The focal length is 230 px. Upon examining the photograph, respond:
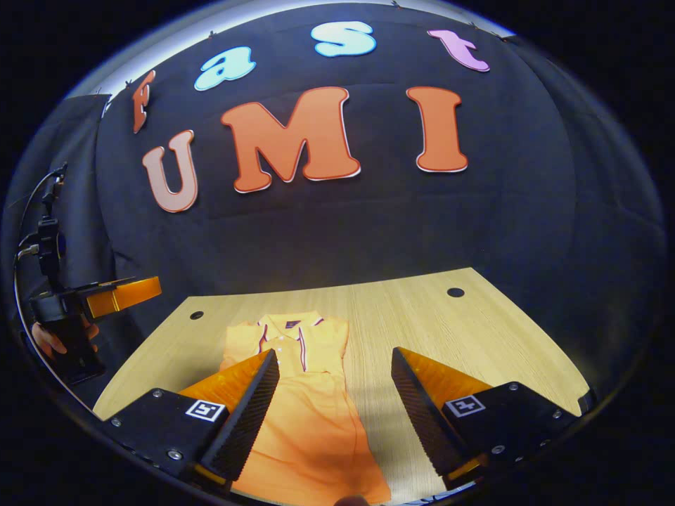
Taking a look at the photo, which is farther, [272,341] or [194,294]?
[194,294]

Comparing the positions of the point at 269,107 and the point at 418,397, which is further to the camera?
the point at 269,107

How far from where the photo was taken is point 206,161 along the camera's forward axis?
1.766ft

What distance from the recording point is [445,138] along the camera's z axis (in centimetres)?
49.4

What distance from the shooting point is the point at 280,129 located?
19.74 inches

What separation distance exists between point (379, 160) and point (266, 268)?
0.504 metres

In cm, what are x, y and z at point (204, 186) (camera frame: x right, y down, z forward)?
(-40.3, -23.4, 57.5)

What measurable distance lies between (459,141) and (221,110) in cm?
68.7

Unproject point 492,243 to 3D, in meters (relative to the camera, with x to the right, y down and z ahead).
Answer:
(0.533, -0.041, 0.643)

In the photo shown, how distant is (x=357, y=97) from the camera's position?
45.8cm

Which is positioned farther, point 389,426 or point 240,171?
point 240,171

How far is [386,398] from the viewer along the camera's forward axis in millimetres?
298

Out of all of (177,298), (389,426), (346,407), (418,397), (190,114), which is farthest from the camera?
(177,298)

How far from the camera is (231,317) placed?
0.606 m

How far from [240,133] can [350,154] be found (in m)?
0.315

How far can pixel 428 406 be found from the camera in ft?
0.234

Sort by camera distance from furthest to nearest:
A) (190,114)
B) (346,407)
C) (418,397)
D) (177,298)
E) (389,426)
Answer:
(177,298) > (190,114) > (346,407) > (389,426) > (418,397)

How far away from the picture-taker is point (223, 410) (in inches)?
2.44

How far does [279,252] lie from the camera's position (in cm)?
67.8

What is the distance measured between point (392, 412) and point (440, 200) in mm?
597

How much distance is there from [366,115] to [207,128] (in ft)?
1.515

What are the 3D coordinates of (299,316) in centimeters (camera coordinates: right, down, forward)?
(-10.0, 19.4, 57.8)

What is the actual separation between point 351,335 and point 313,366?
0.429 feet
